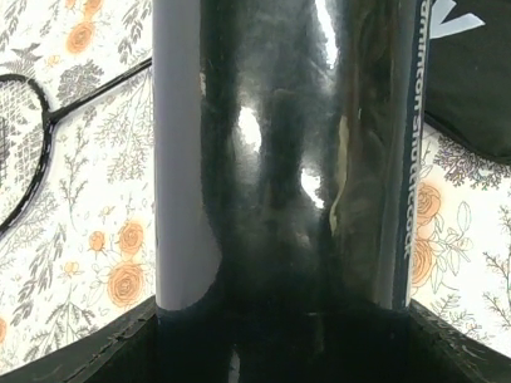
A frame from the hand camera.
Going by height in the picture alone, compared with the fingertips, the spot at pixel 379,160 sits higher.
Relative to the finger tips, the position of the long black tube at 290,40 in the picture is higher.
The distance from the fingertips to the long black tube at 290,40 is 81 millimeters.
